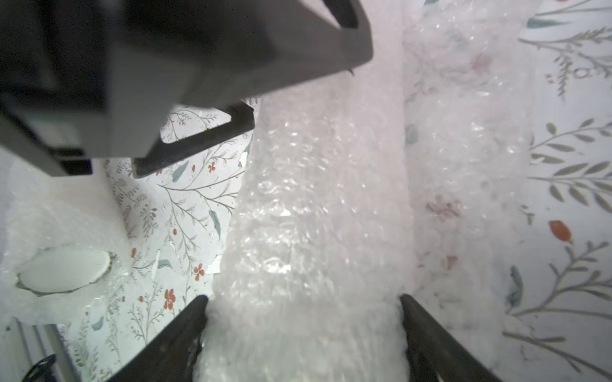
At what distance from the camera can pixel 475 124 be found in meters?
0.133

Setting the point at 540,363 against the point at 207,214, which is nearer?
the point at 540,363

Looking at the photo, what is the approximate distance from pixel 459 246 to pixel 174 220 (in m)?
0.272

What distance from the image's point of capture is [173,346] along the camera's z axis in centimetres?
6.8

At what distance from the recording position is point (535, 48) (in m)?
0.128

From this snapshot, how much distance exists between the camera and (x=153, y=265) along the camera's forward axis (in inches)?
9.71

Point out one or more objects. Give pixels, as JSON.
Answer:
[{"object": "wrapped vase", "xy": [314, 215]}]

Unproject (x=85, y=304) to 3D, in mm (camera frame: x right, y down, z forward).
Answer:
(-259, 129, 253)

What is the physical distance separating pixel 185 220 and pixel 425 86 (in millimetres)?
258

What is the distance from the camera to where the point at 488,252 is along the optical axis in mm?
114

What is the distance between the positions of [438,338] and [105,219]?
0.335 m

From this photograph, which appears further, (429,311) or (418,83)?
(418,83)

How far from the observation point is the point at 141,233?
276 mm

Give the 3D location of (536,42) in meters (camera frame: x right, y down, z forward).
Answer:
(0.141, -0.082, 0.129)

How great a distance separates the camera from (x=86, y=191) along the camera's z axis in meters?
0.283

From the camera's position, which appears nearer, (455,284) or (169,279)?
(455,284)

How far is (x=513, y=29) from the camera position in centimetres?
13.7

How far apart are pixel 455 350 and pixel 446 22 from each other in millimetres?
197
